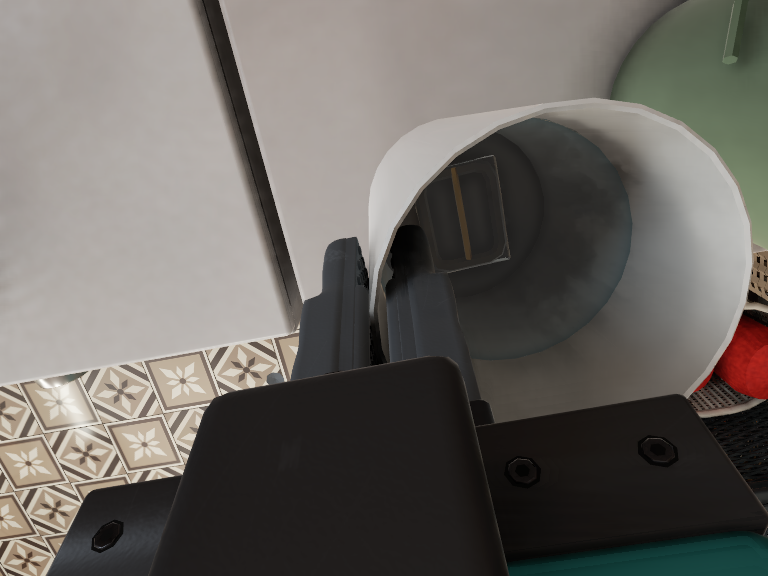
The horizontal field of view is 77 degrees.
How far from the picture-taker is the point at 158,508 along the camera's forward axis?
0.073 m

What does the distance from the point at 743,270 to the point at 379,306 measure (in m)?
0.098

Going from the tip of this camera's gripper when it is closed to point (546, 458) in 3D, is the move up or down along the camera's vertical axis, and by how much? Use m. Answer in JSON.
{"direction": "down", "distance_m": 0.030}

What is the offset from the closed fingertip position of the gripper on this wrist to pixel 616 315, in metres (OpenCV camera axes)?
(0.084, 0.016, 0.015)

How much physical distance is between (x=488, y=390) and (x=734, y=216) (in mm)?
90

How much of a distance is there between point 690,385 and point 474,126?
0.310 feet

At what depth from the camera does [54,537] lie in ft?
5.514

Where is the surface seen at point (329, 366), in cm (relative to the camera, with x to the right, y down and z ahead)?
(-1.2, 1.7, 10.4)

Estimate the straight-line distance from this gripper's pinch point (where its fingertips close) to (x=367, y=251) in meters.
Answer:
0.263

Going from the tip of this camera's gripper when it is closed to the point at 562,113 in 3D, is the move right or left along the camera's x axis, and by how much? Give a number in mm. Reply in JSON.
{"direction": "right", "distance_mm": 49}

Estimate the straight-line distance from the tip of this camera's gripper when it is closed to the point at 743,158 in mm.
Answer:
188

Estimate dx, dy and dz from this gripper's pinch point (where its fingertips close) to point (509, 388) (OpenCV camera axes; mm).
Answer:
(45, 43, 15)

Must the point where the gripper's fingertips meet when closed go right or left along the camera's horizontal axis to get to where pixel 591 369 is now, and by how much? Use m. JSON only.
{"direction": "right", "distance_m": 0.072}

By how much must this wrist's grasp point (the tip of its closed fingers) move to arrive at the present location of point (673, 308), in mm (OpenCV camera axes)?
(91, 13, -8)

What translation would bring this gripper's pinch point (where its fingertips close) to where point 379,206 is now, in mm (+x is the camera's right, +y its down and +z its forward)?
(-1, -20, 0)

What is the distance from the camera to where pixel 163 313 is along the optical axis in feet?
1.450

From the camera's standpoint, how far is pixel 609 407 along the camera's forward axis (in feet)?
0.231

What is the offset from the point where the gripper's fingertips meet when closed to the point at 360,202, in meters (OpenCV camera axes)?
(-0.019, -0.065, 0.246)

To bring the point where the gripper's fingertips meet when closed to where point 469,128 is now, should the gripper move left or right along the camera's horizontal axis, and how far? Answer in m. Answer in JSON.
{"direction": "right", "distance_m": 0.022}

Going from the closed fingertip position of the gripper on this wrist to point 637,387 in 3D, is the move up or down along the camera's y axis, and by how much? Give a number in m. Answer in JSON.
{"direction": "down", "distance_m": 0.037}
